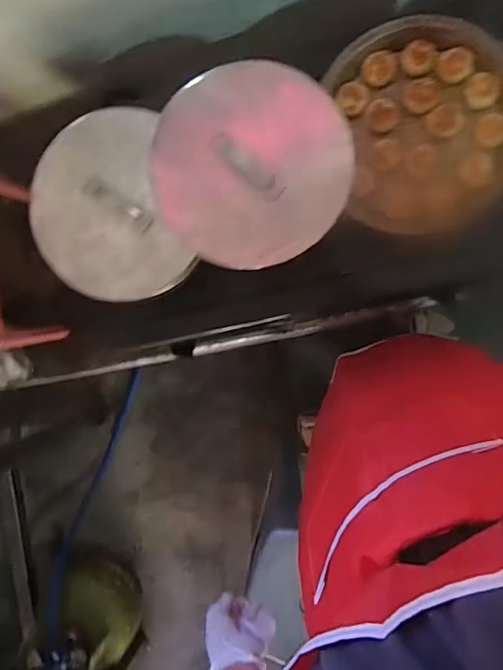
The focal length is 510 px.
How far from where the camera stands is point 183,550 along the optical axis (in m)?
1.433

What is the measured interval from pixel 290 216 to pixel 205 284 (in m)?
0.220

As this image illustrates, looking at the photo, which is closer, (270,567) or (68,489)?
(270,567)

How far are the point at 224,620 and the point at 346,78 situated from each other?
71.0 centimetres

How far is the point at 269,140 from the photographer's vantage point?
2.049 ft

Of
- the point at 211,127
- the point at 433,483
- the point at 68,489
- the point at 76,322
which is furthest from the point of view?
the point at 68,489

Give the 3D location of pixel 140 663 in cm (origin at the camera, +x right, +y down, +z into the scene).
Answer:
(-29.8, 88.5, 138.2)

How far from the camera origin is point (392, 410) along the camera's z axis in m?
0.584

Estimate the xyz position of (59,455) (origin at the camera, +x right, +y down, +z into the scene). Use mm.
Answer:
(-526, 332, 1408)

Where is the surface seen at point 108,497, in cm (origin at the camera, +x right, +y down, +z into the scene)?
(-38.3, 43.3, 136.8)

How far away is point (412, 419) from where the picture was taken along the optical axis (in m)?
0.537

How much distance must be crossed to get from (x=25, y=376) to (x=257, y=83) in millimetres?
660

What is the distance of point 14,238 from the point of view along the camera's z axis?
3.361 ft

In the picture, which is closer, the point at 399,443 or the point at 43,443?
the point at 399,443

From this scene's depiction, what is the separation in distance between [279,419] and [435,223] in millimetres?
818

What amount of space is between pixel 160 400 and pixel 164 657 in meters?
0.712

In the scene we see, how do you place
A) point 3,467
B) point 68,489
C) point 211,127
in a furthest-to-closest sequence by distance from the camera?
point 68,489, point 3,467, point 211,127

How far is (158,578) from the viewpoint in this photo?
140.4 centimetres

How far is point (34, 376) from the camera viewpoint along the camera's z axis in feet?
3.137

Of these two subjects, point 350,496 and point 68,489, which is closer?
point 350,496

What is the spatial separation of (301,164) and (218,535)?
115.8 centimetres

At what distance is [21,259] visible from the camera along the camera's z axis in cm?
104.6

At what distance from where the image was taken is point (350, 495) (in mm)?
500
